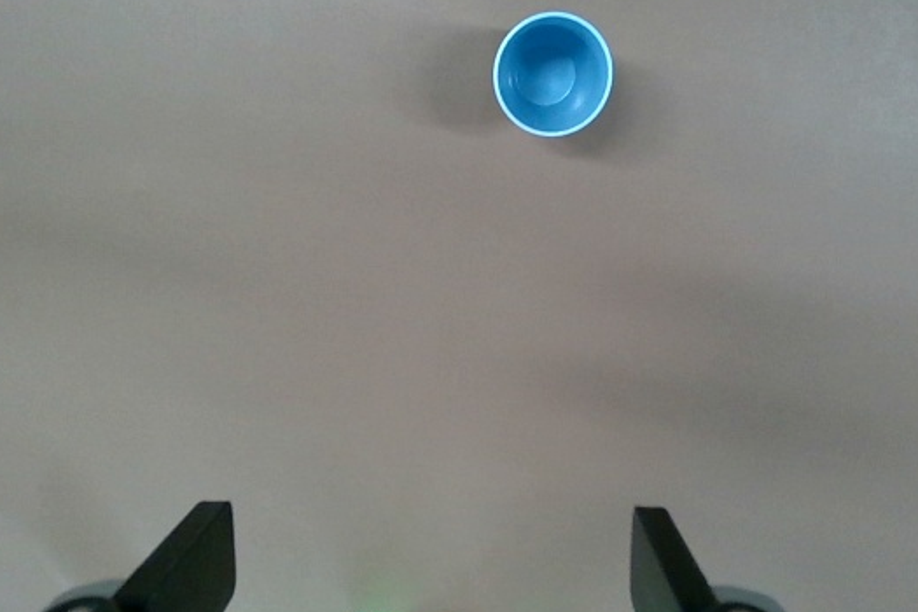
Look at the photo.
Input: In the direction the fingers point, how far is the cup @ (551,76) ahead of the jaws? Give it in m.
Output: 0.402 m
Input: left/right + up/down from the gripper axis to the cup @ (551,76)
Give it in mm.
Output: right by 69 mm, then up by 173 mm
